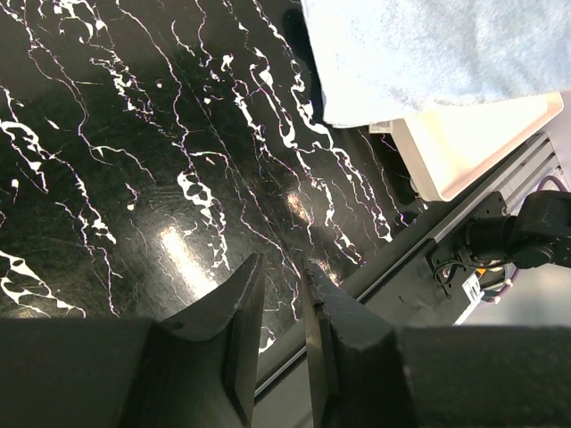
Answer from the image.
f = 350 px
is the cloth near (395, 58) more right than the gripper fingers
Reply YES or NO.
YES
How far back from the lens is the cloth near (395, 58), in inches?
15.6 in
